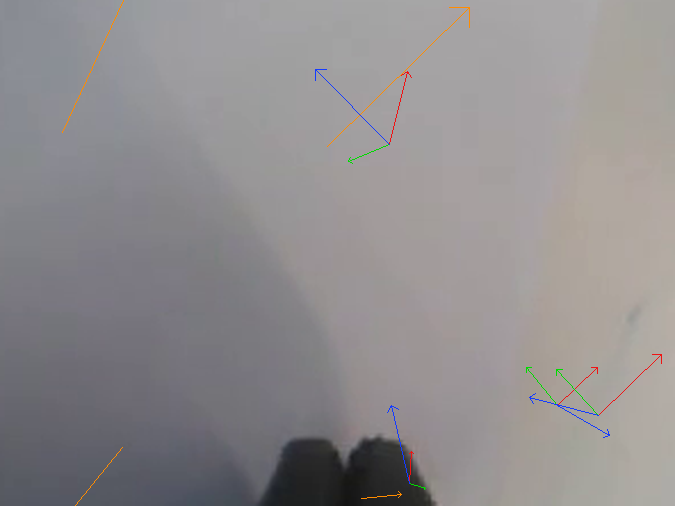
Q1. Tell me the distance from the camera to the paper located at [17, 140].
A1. 102mm

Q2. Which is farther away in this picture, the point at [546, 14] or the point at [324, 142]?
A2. the point at [546, 14]

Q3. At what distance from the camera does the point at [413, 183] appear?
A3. 135mm

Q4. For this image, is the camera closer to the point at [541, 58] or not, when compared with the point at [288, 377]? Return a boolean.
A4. false

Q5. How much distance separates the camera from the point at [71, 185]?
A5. 106mm

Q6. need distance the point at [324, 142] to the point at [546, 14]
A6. 43mm

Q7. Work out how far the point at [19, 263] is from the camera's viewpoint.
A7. 103mm

